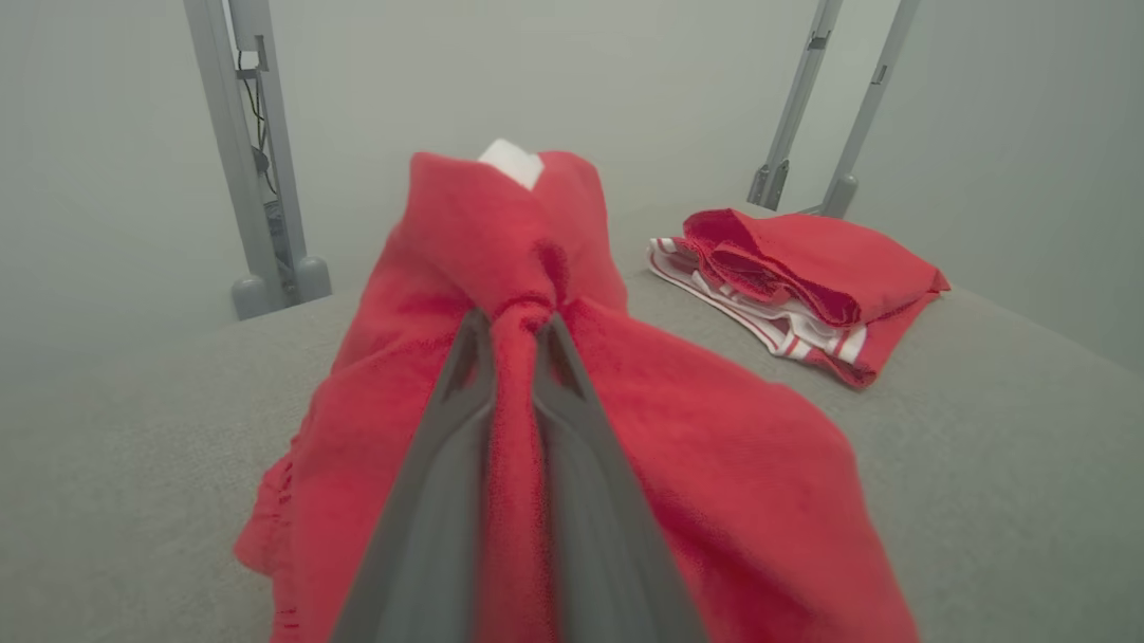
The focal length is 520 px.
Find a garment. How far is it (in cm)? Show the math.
Pixel: (824, 287)
Edge pixels: (701, 213), (899, 339)
Span in the image = √((899 − 701)² + (339 − 213)²) = 235 px
Actual span ≈ 15.9 cm
Distance from the camera = focal length × actual span ÷ span in the image = 520 × 15.9 ÷ 235 = 35.2 cm
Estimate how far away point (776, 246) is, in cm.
36.5
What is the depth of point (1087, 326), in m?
0.73
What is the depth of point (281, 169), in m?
0.58
